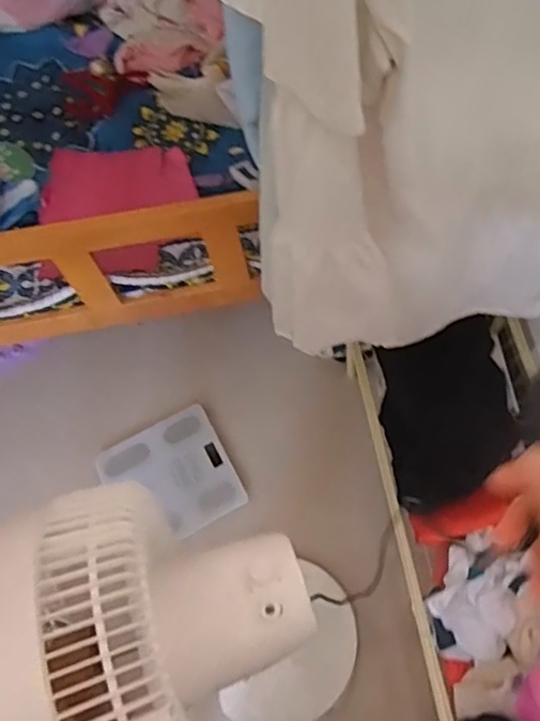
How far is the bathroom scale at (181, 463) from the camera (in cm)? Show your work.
Edges: (102, 482), (212, 424)
Physical span ≈ 26.9 cm
Span in the image = √((212 - 102)² + (482 - 424)²) = 124 px
Focal length ≈ 620 px
Distance = focal length · physical span / span in the image = 620 · 26.9 / 124 = 134.5 cm
